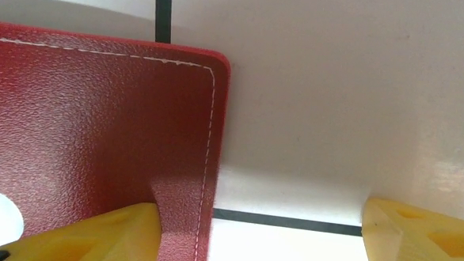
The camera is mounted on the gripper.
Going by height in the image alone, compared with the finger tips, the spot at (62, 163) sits higher.
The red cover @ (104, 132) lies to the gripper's left.
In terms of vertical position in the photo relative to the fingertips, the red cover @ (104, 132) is further up.
